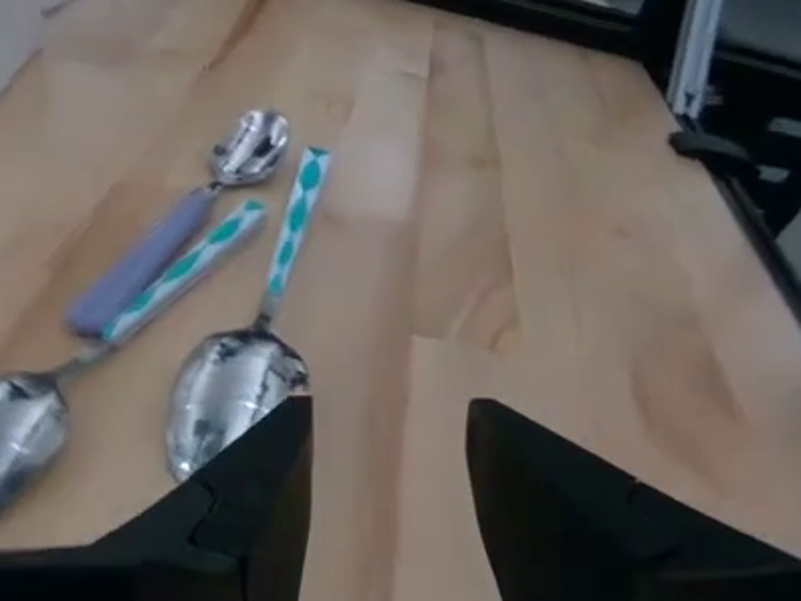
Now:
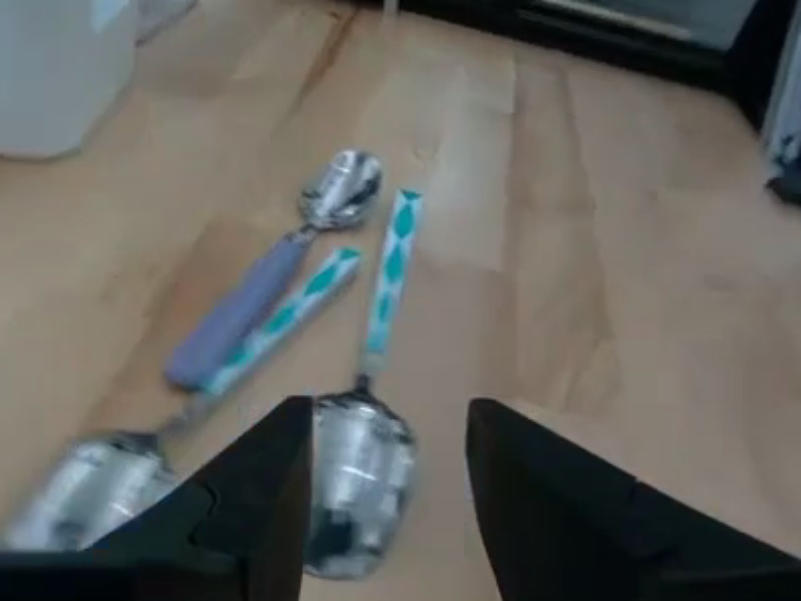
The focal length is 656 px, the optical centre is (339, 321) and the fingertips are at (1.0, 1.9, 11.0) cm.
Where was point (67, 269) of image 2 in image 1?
out of view
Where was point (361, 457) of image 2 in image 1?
[259, 392]
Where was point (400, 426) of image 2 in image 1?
[299, 363]
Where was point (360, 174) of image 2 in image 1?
[268, 132]
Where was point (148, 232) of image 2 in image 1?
[52, 192]
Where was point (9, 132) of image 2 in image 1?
out of view
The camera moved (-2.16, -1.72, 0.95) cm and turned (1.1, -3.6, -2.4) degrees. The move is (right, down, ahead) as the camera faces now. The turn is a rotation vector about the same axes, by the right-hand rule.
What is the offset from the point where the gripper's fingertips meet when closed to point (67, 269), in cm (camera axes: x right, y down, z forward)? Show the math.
In image 1: out of view, so can't triangulate
Estimated depth ≈ 25.4 cm
Right of the camera = (x − centre x) × depth / focal length = (67 − 339) × 25.4 / 656 = -10.5 cm
Down from the camera = (y − centre y) × depth / focal length = (269 − 321) × 25.4 / 656 = -2.0 cm
From the fingertips = (right, down, depth) − fingertips = (-10.5, -2.0, 25.4) − (1.0, 1.9, 11.0) = (-11.5, -3.9, 14.4) cm
Would closing now pinch that exact spot? no
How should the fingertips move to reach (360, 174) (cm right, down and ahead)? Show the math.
In image 1: (268, 132)
Lens distortion: small
Without the rotation = (268, 132) rotated by (-1.1, 3.6, 2.4) degrees = (317, 144)
Disparity in x = 317 − 360 = -43 px
Pixels from centre = 317 − 339 = -22 px
Depth = (focal length × move right − pixels from centre × move ahead) / disparity = (656 × (-2.16) − (-22) × 0.95) / (-43) = (-1416.96 − (-20.9)) / (-43) = -1396.06 / (-43) = 32.5 cm
Right of the camera = (x − centre x) × depth / focal length = (360 − 339) × 32.5 / 656 = 1.0 cm
Down from the camera = (y − centre y) × depth / focal length = (174 − 321) × 32.5 / 656 = -7.3 cm
From the fingertips = (right, down, depth) − fingertips = (1.0, -7.3, 32.5) − (1.0, 1.9, 11.0) = (0.0, -9.2, 21.5) cm
Would closing now pinch that exact spot? no
